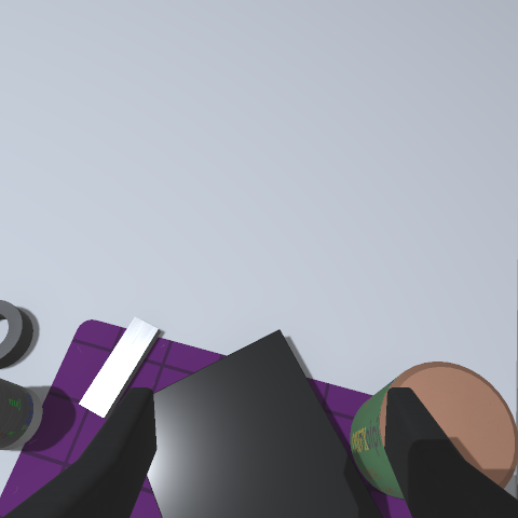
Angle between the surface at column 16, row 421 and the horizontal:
90 degrees
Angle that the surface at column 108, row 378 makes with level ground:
0 degrees
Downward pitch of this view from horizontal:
65 degrees
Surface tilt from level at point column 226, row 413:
0 degrees
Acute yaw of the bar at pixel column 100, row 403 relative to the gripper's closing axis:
64 degrees
